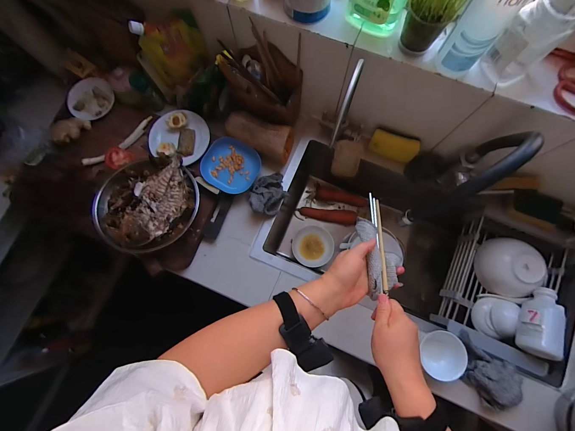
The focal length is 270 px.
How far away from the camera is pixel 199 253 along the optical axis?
0.656 meters

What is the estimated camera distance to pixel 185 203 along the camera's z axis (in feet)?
2.047

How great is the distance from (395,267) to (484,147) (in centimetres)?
31.5

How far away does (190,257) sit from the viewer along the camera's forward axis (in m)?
0.647

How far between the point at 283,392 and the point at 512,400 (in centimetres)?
57.9

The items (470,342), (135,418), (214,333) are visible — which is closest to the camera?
(135,418)

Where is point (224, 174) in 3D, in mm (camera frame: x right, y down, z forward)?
(-157, -104, 672)

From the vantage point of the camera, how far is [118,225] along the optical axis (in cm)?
60.7

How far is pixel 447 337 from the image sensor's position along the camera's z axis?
0.580 m

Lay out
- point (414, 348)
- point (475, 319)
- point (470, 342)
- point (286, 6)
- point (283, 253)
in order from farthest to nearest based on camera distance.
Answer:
point (283, 253) → point (475, 319) → point (470, 342) → point (286, 6) → point (414, 348)

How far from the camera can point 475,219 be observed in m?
0.691

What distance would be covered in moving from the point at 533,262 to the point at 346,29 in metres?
0.683

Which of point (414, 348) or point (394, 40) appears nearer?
point (414, 348)

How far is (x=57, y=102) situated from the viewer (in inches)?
31.27

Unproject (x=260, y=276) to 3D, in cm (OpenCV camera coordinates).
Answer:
(-6.7, 15.1, 65.7)

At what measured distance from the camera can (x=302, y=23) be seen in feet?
1.616

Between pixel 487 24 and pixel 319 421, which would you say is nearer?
pixel 319 421

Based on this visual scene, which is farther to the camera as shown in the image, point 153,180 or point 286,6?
point 153,180

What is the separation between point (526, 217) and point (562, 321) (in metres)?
0.234

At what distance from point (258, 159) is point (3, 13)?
1.987 ft

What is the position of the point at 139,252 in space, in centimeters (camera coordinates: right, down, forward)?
(-32.5, 8.0, 58.7)

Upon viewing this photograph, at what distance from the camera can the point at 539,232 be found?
64.5 cm

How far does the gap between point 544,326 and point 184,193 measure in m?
0.846
